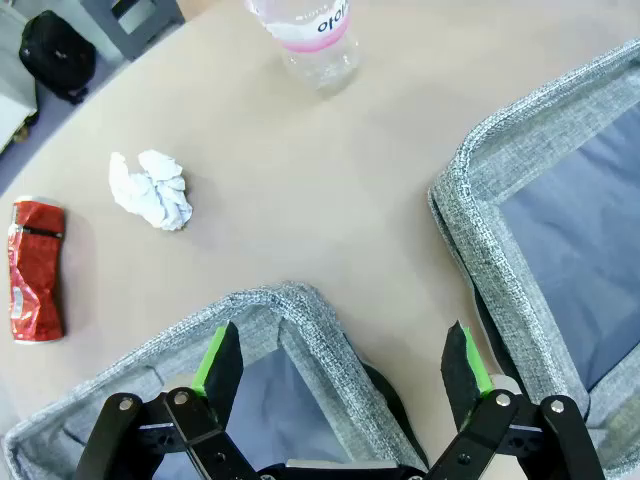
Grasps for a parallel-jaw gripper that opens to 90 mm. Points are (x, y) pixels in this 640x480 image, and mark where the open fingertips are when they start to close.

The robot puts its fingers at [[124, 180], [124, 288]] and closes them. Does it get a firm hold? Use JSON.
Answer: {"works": false, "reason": "finger_hits_object"}

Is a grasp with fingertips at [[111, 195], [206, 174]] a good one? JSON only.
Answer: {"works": true}

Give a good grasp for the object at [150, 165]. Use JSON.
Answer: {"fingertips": [[139, 232], [174, 144]]}

